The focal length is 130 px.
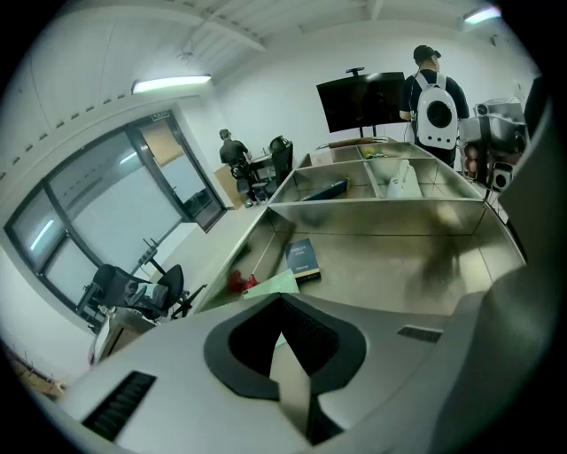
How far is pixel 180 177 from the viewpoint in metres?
2.18

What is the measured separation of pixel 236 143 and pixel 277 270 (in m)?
2.65

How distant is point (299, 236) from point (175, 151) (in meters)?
3.16

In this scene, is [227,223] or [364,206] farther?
[227,223]

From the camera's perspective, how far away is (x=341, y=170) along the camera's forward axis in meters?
0.38

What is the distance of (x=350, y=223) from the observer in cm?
23.5

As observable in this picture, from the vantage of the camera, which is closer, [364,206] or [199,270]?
[364,206]

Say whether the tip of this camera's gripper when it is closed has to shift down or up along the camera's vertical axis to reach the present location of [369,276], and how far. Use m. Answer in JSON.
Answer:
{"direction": "down", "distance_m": 0.025}

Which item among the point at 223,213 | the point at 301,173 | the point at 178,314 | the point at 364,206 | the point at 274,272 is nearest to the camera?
the point at 364,206

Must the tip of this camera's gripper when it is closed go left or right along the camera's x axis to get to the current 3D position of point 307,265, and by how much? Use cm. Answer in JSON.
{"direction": "right", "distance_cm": 3.3}

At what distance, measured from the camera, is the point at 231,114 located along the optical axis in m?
2.41

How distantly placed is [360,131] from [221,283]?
303.8cm

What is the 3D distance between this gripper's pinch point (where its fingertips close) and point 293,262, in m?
0.12

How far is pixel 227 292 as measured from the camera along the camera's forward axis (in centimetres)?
19.9

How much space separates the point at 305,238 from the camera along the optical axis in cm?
26.2

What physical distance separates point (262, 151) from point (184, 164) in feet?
5.66

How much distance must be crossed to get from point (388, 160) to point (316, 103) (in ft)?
8.70

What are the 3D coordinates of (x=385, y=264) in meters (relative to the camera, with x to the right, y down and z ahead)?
(0.167, 0.063, 0.182)

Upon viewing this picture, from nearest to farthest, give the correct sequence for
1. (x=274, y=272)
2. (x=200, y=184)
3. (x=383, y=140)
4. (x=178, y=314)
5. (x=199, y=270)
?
(x=274, y=272), (x=383, y=140), (x=178, y=314), (x=199, y=270), (x=200, y=184)

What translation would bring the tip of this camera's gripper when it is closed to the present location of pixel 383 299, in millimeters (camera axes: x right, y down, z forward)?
(133, 50, 39)

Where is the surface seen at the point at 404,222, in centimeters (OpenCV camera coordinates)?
(21.3, -0.7, 18.8)

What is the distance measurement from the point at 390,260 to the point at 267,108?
3.20 meters

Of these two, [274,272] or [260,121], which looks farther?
[260,121]

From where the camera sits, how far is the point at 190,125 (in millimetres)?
1960

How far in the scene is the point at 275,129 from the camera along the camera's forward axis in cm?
245.4

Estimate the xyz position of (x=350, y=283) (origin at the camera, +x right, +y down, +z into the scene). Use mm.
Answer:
(104, 89, 185)

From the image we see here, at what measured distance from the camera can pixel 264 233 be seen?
0.927 ft
